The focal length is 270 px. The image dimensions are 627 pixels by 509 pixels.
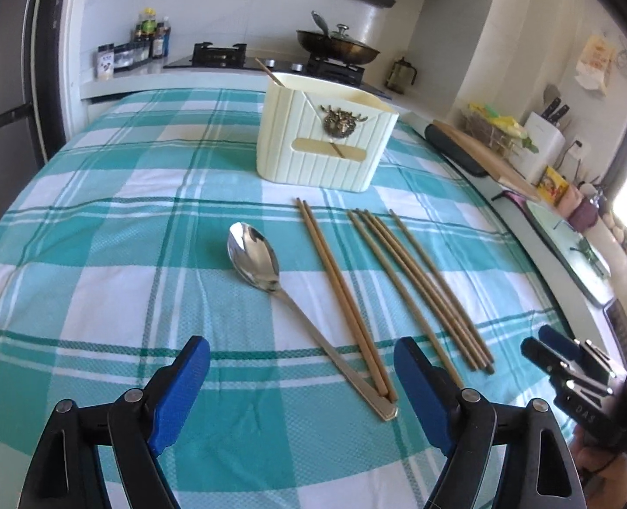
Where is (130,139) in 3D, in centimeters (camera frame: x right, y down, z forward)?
(-30.4, -20.0, 34.9)

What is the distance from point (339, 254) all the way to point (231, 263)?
10.9 cm

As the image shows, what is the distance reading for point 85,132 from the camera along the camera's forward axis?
35.1cm

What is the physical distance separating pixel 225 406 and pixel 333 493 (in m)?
0.091

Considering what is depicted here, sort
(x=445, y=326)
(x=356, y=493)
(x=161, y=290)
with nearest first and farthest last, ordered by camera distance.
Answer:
(x=356, y=493) → (x=161, y=290) → (x=445, y=326)

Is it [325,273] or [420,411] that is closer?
[420,411]

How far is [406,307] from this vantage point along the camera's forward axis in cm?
24.6

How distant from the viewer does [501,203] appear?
45.6 cm

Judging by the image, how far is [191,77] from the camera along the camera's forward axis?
55.7 cm

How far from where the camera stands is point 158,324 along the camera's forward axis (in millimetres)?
172

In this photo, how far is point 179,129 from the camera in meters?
0.398

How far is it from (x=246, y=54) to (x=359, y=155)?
1.068 m

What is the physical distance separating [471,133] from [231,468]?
1090 millimetres

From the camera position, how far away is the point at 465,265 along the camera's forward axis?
1.077 feet

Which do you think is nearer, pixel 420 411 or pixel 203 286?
pixel 420 411

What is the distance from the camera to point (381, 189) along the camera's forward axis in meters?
0.403

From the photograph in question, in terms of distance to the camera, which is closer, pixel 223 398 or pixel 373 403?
pixel 223 398

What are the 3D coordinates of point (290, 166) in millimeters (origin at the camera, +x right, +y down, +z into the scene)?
(-28, -110, 323)

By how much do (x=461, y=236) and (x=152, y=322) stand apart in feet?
1.360

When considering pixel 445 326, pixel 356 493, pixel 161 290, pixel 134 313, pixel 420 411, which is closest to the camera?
pixel 420 411

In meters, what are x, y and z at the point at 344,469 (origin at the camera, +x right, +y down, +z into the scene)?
(0.022, 0.138, 0.133)

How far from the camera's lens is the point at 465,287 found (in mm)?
295

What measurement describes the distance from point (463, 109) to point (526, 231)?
2.301ft
